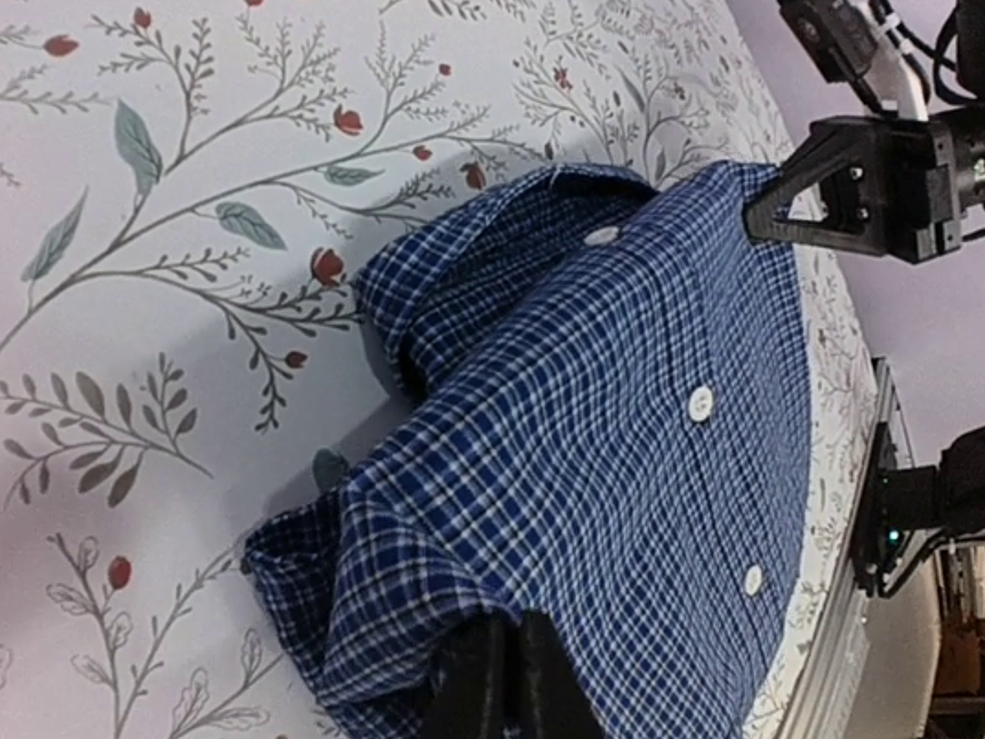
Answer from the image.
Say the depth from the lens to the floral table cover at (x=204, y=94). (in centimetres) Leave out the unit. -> 16.2
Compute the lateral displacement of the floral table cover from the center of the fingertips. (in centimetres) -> 9.1 left
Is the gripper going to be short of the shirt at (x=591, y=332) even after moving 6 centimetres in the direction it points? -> Yep.
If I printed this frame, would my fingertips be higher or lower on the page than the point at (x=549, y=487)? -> Lower.
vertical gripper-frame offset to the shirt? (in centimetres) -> 0.8 up
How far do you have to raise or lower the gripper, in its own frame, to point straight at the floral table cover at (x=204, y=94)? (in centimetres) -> 7.8 up
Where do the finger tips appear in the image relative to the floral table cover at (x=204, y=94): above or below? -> Below.
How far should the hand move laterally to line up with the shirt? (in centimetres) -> 2.2 right
